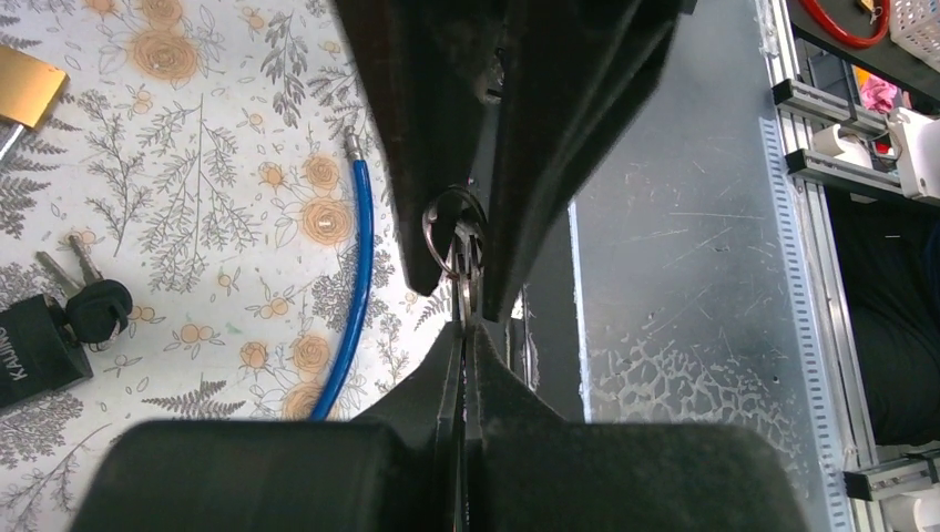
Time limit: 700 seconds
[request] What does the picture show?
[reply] A black gripper holds keys on a ring above a floral-patterned surface with padlocks and a blue cable, beside a scratched grey metal surface.
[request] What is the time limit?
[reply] 700 seconds
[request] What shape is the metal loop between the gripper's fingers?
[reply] A round ring
[request] Euclidean distance, fingertips → the black padlock near (34, 357) (inches)?
[reply] 10.9 inches
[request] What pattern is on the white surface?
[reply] Flowers and leafy sprigs
[request] Does aligning the hand with the brass padlock near (26, 89) involve moving right? (Y/N)
[reply] N
